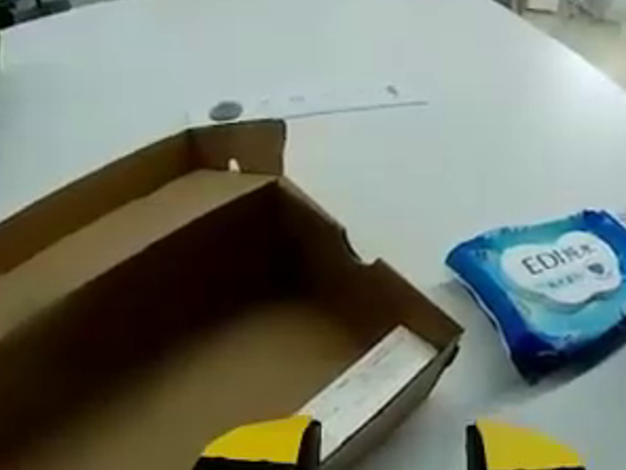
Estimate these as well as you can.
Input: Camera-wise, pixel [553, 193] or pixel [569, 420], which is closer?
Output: pixel [569, 420]
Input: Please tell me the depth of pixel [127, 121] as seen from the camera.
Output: approx. 493 millimeters
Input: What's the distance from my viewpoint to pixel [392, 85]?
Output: approx. 561 millimeters
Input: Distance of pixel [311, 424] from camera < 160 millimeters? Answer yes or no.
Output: yes
